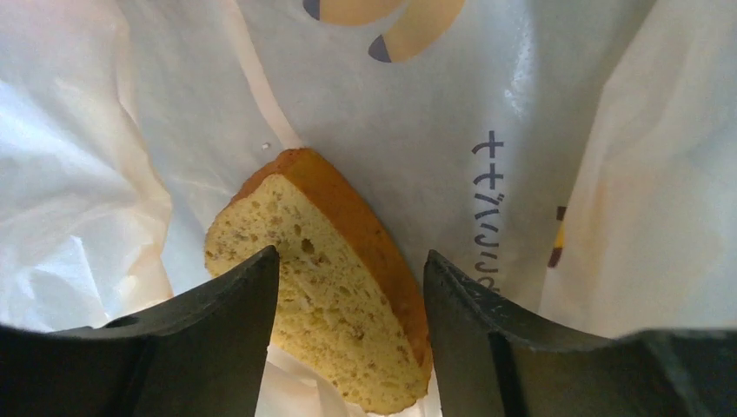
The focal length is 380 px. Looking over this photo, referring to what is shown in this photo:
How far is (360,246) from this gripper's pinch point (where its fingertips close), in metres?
0.01

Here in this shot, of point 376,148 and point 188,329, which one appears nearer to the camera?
point 188,329

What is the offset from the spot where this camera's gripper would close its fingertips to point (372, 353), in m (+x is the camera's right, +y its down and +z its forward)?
(0.008, 0.041, 0.004)

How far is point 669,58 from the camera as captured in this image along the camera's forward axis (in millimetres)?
97

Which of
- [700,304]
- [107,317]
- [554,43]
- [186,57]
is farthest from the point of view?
[107,317]

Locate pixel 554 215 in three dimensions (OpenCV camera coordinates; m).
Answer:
(0.064, 0.001, 0.128)

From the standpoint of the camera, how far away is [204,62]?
5.74 inches

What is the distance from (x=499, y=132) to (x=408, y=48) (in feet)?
0.13

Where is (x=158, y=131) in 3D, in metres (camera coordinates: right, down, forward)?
(-0.097, -0.037, 0.174)

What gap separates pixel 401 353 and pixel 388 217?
54mm

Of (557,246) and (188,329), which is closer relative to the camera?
(188,329)

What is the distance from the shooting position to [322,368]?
0.17 m

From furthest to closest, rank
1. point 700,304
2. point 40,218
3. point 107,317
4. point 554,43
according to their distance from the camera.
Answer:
point 107,317 → point 40,218 → point 700,304 → point 554,43

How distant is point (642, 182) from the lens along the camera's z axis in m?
0.11

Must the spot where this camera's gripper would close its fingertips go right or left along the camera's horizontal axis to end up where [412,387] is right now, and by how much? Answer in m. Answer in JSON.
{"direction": "right", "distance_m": 0.025}

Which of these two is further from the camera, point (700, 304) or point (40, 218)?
point (40, 218)

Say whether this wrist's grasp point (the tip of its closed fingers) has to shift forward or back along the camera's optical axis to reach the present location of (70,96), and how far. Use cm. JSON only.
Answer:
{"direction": "forward", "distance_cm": 3.4}

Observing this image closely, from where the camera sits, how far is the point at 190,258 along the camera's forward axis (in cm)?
21.5

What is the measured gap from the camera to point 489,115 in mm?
119

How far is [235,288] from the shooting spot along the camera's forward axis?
98 millimetres

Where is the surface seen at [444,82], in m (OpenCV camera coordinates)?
(0.025, -0.041, 0.119)

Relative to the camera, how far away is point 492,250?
0.471ft

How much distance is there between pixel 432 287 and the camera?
0.12 m

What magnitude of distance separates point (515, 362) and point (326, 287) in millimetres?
98

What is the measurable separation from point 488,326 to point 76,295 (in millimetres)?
328

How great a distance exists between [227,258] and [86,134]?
11.0cm

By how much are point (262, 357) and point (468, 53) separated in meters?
0.12
